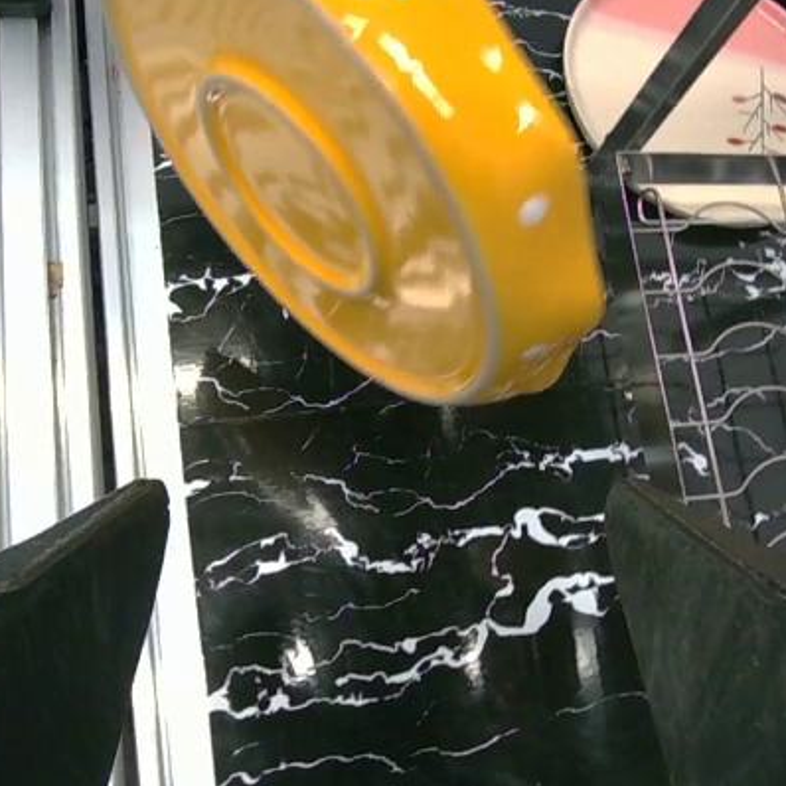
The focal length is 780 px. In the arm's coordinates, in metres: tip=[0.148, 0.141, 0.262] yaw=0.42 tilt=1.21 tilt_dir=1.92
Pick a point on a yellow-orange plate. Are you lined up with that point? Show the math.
Yellow-orange plate: pixel (360, 129)
Spot straight below the gripper: (302, 603)
Gap right in the picture ≈ -0.004 m
Gap up in the picture ≈ 0.092 m
Picture right, in the arm's axes = (cos(yaw), sin(yaw)) = (cos(0.42), sin(0.42)) = (0.913, 0.408)
Picture up, in the arm's axes = (-sin(yaw), cos(yaw)) = (-0.408, 0.913)
Move = gap right × picture right + gap up × picture up = -0.004 × (0.913, 0.408) + 0.092 × (-0.408, 0.913) = (-0.041, 0.082) m
New position = tip + move = (0.148, 0.141) + (-0.041, 0.082) = (0.107, 0.223) m
Distance to move = √((-0.041)² + 0.082²) = 0.092 m
Lined up (within 0.02 m)? 0.092 ≥ 0.02, so no
